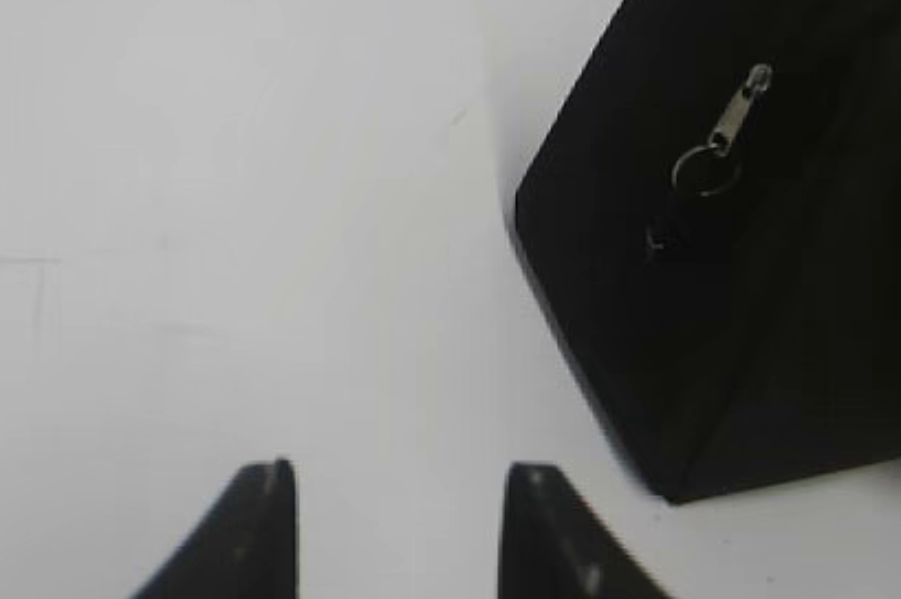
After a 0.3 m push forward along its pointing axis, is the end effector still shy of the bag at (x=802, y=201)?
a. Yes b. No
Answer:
b
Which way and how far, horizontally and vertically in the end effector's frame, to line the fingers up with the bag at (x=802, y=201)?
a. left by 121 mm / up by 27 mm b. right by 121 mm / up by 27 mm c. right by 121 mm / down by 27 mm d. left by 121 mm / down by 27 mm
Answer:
c
